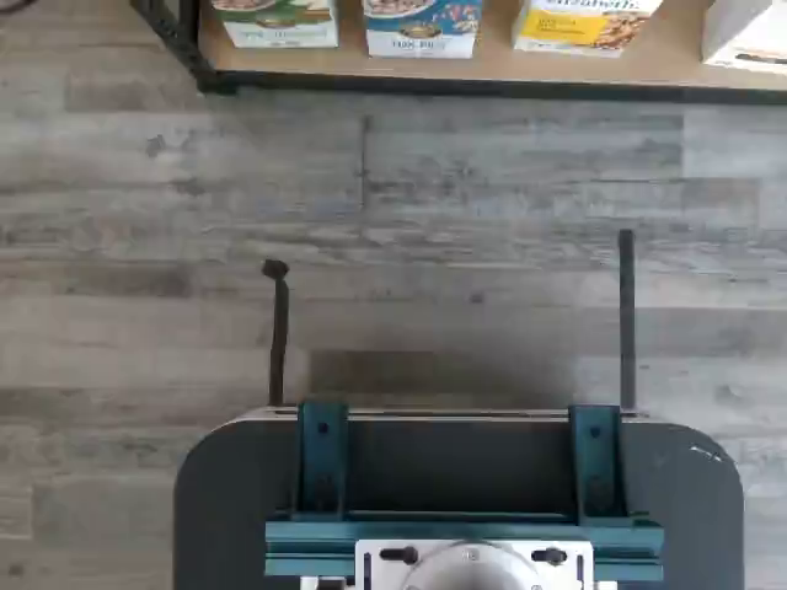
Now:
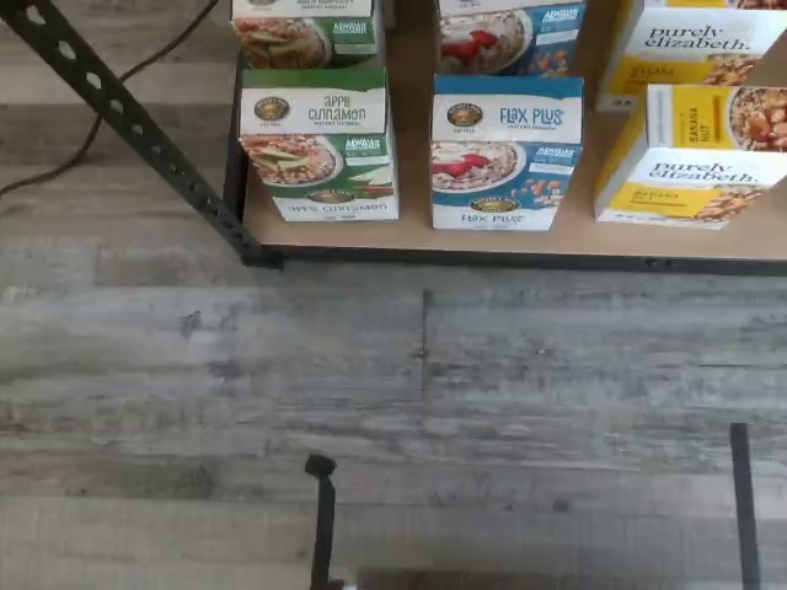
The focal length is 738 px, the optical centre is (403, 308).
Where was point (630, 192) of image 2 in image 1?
[535, 19]
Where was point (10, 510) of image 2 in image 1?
[7, 308]
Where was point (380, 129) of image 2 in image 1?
out of view
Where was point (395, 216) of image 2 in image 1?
[335, 43]
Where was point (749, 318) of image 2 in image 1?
[642, 140]
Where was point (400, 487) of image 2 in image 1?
[344, 285]
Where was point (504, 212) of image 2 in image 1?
[429, 37]
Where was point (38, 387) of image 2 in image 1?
[23, 202]
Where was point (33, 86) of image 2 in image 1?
out of view
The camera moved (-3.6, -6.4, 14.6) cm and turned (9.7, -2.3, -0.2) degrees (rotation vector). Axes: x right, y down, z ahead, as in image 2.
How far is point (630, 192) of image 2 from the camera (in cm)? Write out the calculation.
Match in image 1: (535, 19)
Lens distortion: small
Corrected for the turn = (535, 19) rotated by (-9.7, 2.3, 0.2) degrees = (559, 154)
Parallax in x = 559 − 630 = -71 px
Pixels from centre = 559 − 403 = 156 px
Depth = (focal length × move right − pixels from centre × move ahead) ÷ parallax = (738 × (-3.6) − 156 × 14.6) ÷ (-71) = (-2656.8 − 2277.6) ÷ (-71) = -4934.4 ÷ (-71) = 69.5 cm
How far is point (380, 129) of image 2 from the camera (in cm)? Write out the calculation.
Match in image 1: out of view, so can't triangulate
Depth by eye ≈ 61.4 cm
